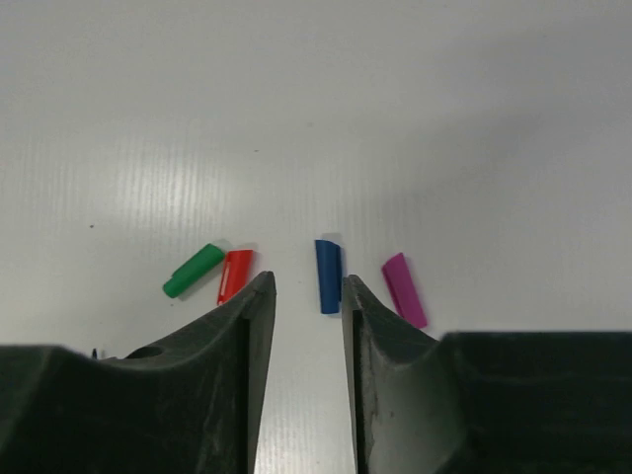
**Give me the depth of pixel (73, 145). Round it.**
26 centimeters.

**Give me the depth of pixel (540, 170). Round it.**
22 centimeters.

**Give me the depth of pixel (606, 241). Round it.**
21 centimeters.

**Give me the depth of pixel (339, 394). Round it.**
21 centimeters.

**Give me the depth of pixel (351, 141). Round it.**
23 centimeters.

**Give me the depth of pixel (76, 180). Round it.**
26 centimeters.

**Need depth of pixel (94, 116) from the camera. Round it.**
26 centimeters.

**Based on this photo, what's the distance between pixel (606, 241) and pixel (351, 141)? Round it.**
15 centimeters.

